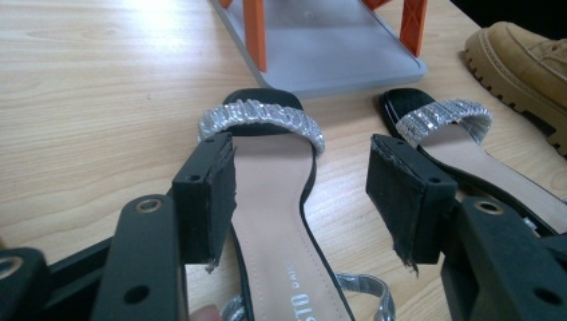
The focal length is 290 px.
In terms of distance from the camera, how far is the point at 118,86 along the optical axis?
23.9cm

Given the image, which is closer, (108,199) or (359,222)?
(108,199)

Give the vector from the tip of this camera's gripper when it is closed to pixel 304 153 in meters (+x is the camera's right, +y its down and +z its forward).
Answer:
(0.007, -0.008, 0.122)

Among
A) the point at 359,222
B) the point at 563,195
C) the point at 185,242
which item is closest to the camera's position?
the point at 185,242

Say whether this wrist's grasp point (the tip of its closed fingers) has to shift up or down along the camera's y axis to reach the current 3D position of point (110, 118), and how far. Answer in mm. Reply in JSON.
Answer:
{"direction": "up", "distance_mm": 34}

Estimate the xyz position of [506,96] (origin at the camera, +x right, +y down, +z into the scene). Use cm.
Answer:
(31.4, -9.0, 40.5)

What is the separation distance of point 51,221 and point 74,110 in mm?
88

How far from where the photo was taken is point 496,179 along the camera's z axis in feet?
0.86

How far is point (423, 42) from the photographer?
45.1 cm

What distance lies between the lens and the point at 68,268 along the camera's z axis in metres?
0.06

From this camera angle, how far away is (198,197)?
0.08 meters

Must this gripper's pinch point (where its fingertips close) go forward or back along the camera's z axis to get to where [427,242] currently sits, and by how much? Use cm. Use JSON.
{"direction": "back", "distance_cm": 3.0}

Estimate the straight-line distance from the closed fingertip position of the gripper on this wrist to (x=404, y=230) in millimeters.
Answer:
41

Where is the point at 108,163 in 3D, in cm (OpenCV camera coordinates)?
(-12.1, 0.2, 20.0)

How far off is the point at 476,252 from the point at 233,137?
18.5 cm

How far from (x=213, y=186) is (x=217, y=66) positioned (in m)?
0.23

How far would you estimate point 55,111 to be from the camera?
8.30 inches

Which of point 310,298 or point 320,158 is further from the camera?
point 320,158

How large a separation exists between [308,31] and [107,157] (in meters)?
0.27

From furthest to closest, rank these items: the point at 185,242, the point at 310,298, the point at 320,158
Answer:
the point at 320,158 > the point at 310,298 > the point at 185,242

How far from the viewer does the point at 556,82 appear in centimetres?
36.2

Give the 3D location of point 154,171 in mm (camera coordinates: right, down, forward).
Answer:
(-92, 8, 206)

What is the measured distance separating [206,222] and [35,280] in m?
0.04

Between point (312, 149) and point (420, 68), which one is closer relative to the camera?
point (312, 149)

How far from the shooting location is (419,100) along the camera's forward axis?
0.32m

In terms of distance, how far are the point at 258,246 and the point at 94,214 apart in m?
0.11

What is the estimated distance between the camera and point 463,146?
0.30 meters
